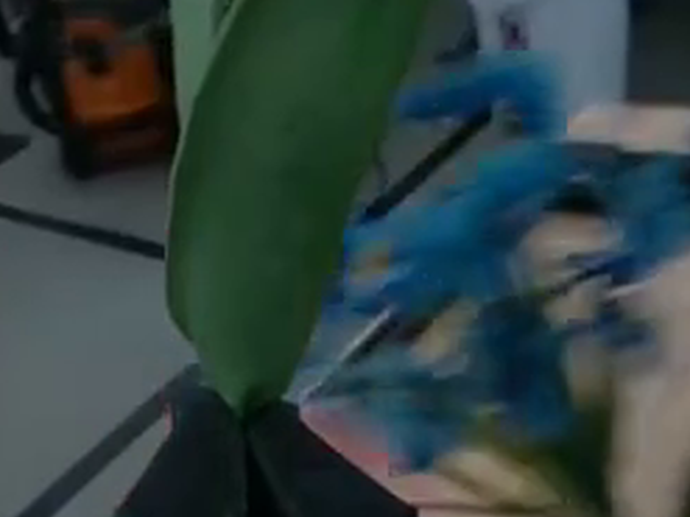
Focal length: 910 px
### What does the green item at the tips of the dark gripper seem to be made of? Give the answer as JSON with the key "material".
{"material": "leaf, real or artificial"}

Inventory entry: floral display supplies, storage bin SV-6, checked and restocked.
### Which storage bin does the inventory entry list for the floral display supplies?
The floral display supplies are listed in storage bin SV-6.

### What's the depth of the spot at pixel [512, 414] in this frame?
Roughly 25 cm.

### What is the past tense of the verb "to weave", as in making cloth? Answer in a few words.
It is "wove".

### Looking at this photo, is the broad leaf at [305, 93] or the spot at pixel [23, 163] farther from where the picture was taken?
The spot at pixel [23, 163].

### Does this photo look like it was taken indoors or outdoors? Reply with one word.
Indoors

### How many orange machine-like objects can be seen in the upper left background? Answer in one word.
One

